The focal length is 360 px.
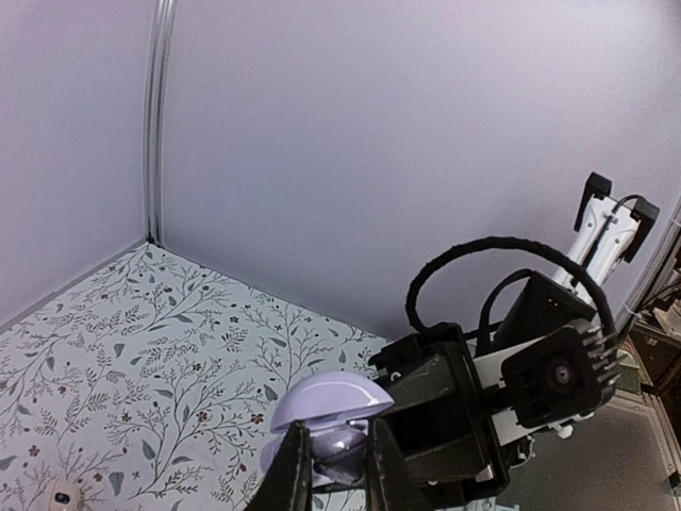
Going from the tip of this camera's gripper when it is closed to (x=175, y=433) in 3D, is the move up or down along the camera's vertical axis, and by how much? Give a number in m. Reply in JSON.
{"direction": "down", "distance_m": 0.184}

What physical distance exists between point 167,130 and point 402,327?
0.644 metres

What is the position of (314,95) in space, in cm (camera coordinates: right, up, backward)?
(-3.9, 26.2, -57.5)

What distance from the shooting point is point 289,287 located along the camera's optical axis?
749mm

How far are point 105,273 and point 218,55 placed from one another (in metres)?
0.482

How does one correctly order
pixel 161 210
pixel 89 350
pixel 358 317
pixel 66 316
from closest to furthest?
pixel 89 350 < pixel 66 316 < pixel 358 317 < pixel 161 210

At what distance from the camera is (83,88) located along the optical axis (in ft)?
1.604

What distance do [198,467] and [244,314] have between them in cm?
30.5

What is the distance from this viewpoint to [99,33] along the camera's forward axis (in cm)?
46.8

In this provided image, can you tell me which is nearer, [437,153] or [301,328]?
[437,153]

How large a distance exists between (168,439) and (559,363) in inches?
17.68

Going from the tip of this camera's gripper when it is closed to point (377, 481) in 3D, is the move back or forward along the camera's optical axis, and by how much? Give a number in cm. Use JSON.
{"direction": "back", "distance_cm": 2.8}

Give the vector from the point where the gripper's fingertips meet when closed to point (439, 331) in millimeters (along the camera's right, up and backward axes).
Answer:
(56, 8, -96)

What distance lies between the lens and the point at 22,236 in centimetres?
45.9

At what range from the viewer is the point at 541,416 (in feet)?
0.401

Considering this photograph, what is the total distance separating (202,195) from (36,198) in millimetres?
349

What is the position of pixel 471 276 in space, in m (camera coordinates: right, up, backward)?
(0.237, -0.045, -0.610)

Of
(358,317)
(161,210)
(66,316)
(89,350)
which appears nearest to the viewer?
(89,350)

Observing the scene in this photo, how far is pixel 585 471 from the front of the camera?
42.5 centimetres

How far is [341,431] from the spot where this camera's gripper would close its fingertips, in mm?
4

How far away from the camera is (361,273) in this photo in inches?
26.76

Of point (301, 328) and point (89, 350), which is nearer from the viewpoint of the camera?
point (89, 350)

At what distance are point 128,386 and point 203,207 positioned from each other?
16.63 inches

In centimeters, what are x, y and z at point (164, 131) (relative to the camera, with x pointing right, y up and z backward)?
(-37.8, 26.0, -70.4)

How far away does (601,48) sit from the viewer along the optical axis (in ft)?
1.278

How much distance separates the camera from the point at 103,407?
15.45 inches

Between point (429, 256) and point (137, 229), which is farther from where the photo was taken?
point (137, 229)
